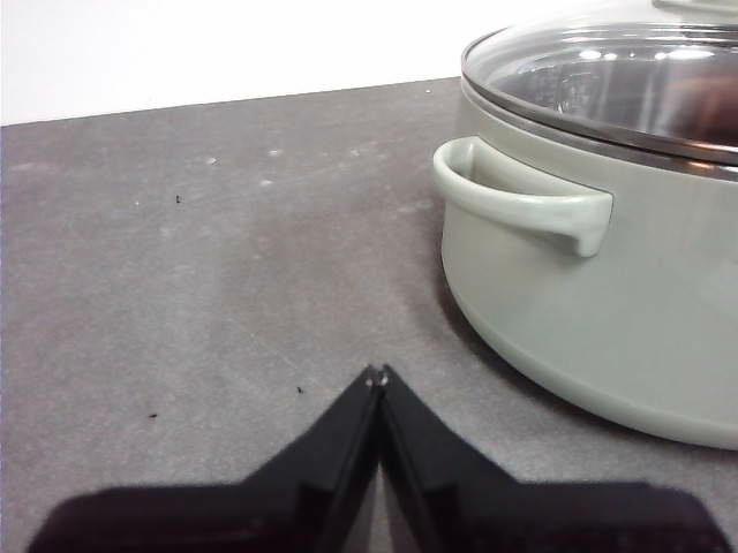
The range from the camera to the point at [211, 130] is 58 centimetres.
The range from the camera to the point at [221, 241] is 39 centimetres.
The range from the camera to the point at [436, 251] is 37 centimetres.
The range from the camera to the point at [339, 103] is 66 centimetres.
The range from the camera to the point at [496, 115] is 21 centimetres.
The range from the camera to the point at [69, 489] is 23 centimetres.
